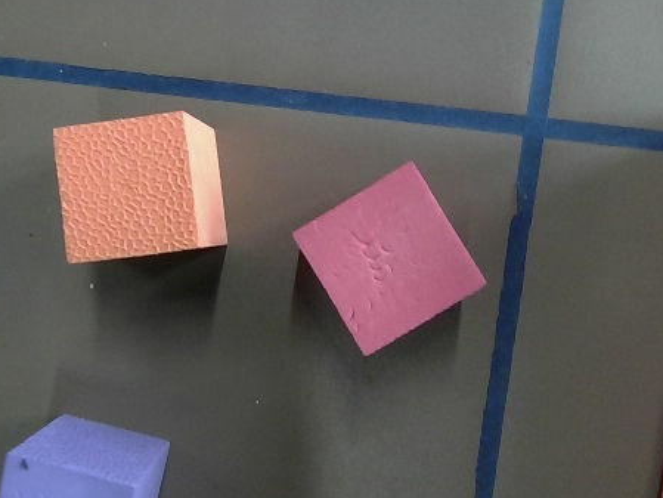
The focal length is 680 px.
[INFO] spatial distance the surface at (529, 407) to the surface at (232, 163): 193 mm.
[INFO] distance camera to the surface at (507, 362): 348 mm.
[INFO] the surface at (532, 152) observed depth: 342 mm.
[INFO] viewer distance to the surface at (232, 163): 348 mm.
[INFO] the surface at (275, 5) camera distance: 344 mm.
[INFO] spatial distance the surface at (275, 5) to the surface at (362, 188): 104 mm.
[INFO] depth of the surface at (362, 188): 347 mm.
